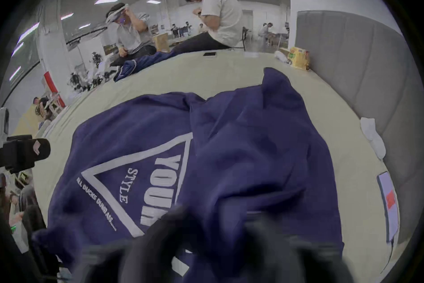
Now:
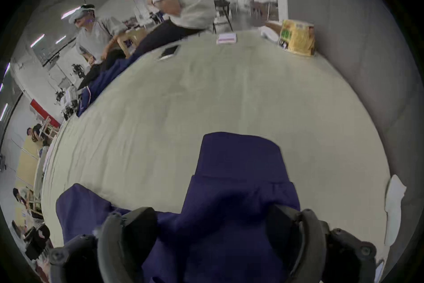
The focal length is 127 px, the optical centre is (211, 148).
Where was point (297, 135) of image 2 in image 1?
[295, 89]
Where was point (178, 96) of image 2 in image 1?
[231, 70]
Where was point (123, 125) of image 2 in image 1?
[191, 76]
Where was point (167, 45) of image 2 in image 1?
[205, 51]
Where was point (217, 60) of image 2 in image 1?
[249, 63]
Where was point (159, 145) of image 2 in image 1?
[226, 82]
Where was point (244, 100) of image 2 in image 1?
hidden
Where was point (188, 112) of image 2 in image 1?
[240, 75]
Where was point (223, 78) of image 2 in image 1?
[255, 69]
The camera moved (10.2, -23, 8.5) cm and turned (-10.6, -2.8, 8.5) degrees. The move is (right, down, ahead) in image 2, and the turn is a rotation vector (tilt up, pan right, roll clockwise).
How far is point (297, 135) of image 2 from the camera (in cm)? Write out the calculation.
Match in image 1: (295, 89)
Lens distortion: too large to triangulate
Depth by eye ~ 14.8 cm
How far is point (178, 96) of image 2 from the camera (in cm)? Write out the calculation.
Match in image 1: (231, 70)
Lens distortion: too large to triangulate
Depth by eye ~ 22.7 cm
